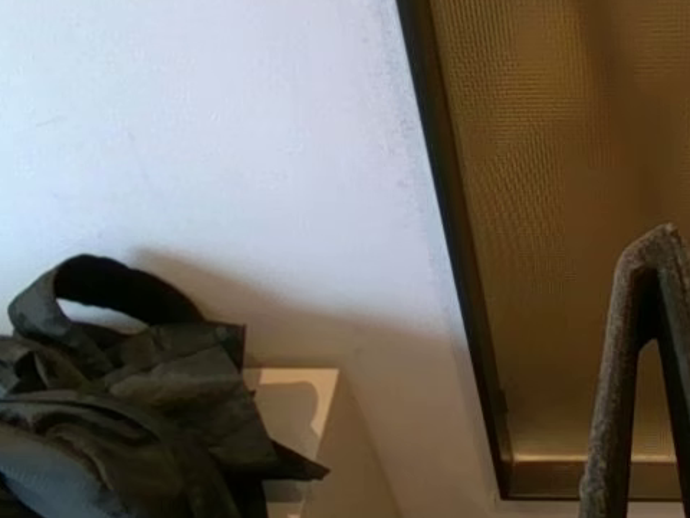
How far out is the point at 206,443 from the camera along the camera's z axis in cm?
70.3

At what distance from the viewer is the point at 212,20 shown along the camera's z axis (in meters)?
0.61

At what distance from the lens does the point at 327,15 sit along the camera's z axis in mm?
580

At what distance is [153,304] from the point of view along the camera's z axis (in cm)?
78.3

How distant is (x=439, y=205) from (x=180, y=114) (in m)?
0.18

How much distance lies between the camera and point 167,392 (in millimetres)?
708

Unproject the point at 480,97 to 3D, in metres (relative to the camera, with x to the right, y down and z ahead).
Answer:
(0.085, -0.101, 0.577)

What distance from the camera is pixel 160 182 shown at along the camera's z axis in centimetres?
72.4

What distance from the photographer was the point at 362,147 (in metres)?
0.64

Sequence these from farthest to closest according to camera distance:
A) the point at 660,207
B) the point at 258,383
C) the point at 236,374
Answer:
1. the point at 258,383
2. the point at 236,374
3. the point at 660,207

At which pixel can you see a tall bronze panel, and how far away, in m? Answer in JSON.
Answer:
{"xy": [637, 65], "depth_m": 0.525}

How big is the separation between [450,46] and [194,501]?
1.179 ft

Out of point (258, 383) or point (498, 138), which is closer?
point (498, 138)

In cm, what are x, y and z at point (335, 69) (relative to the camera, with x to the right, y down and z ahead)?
(-0.3, -11.9, 60.5)

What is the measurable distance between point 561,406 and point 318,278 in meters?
0.24

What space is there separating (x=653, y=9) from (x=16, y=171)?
488mm

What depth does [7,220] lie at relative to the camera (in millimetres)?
803
